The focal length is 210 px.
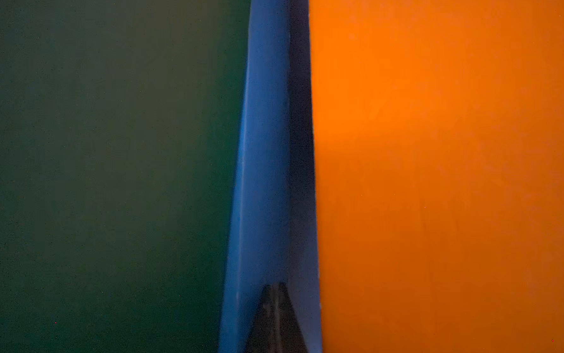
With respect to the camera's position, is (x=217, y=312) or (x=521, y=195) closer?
(x=521, y=195)

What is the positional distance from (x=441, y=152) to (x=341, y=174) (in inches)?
1.18

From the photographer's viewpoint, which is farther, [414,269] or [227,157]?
[227,157]

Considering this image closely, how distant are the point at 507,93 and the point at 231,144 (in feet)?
0.295

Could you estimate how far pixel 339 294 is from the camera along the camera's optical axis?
71mm

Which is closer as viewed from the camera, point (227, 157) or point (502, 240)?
point (502, 240)

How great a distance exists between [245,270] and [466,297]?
0.070 metres

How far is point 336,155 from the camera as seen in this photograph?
0.079 meters

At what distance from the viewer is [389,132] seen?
7.3 centimetres

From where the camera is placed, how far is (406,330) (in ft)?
0.202

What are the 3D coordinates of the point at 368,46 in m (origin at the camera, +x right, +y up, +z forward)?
(0.033, 0.046, 0.081)

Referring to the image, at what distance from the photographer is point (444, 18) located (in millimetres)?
71

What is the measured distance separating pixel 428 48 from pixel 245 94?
7.2 cm

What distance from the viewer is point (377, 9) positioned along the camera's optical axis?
0.267ft

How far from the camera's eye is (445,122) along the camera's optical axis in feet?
0.217

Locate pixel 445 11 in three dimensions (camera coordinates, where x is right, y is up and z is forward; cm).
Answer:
(5.4, 5.1, 7.1)

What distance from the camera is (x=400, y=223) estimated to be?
6.7 centimetres

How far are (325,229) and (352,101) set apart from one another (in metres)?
0.045

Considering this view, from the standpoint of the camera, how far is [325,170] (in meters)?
0.080

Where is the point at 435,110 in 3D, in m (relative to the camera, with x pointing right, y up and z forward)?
(0.048, 0.019, 0.068)

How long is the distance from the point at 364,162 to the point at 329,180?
1.3cm
